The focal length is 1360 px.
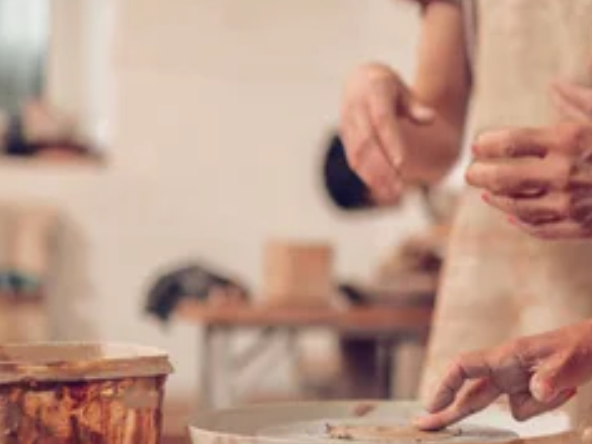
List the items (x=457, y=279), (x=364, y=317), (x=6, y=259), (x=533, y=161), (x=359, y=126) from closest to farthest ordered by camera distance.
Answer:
(x=533, y=161) → (x=359, y=126) → (x=457, y=279) → (x=364, y=317) → (x=6, y=259)

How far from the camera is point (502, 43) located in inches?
80.1

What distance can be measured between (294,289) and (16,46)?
136 inches

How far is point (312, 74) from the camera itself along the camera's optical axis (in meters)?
7.04

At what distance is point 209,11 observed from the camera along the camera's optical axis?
691 cm

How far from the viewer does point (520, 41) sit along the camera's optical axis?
6.63 feet

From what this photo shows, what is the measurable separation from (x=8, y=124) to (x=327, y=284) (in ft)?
10.1

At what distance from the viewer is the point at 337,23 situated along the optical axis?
709 cm

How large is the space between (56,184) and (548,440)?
5.74 meters

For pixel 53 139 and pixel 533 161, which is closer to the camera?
pixel 533 161

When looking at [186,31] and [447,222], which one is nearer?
[447,222]

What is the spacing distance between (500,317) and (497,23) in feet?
1.46

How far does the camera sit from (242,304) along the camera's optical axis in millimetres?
4022

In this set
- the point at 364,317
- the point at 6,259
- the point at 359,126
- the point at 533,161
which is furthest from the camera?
the point at 6,259

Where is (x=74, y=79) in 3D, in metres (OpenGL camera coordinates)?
(-1.12, 0.72, -7.14)

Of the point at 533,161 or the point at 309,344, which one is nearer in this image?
the point at 533,161

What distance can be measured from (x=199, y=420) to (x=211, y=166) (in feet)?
18.7

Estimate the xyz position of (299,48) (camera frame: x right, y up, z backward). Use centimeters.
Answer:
(2, 88, -703)

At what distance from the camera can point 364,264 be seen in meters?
7.13

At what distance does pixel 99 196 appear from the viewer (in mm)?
6726

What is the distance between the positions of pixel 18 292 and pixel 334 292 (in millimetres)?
2353

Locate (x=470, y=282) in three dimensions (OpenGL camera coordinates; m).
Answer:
(0.26, -0.09, -1.99)

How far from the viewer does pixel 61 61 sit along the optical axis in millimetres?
7107
